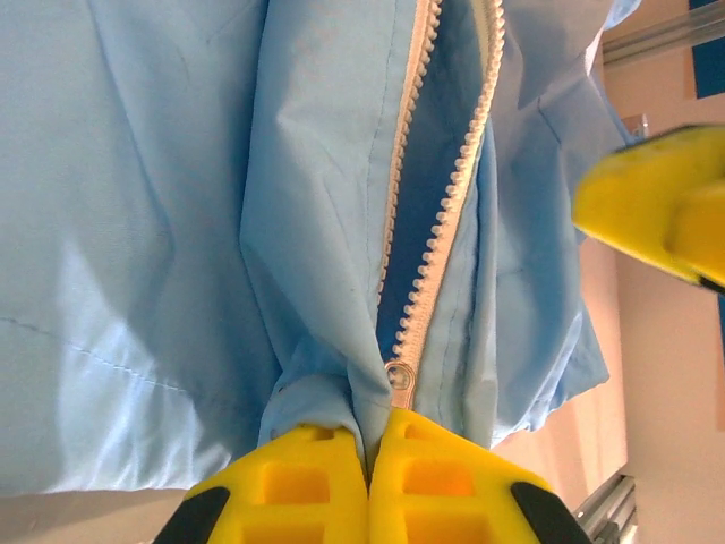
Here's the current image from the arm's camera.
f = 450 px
farther from camera (the surface at [143, 332] vs the surface at [646, 473])	the surface at [646, 473]
true distance the surface at [262, 164] to the surface at [589, 221]	11 centimetres
the surface at [262, 164] distance to camera	11 centimetres
the surface at [143, 332] → the surface at [354, 474] length	6 centimetres
